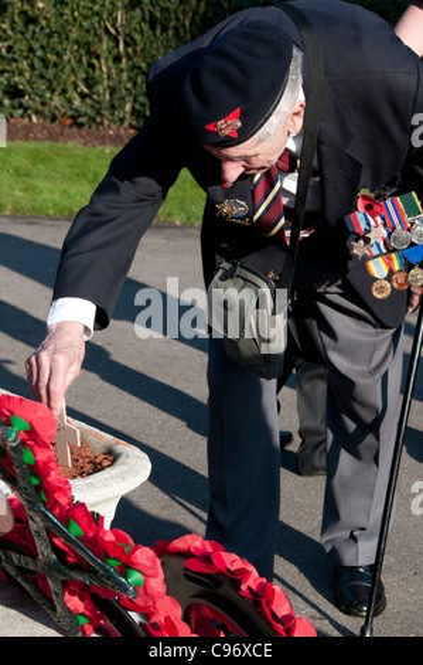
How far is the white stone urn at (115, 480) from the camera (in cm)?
243.9
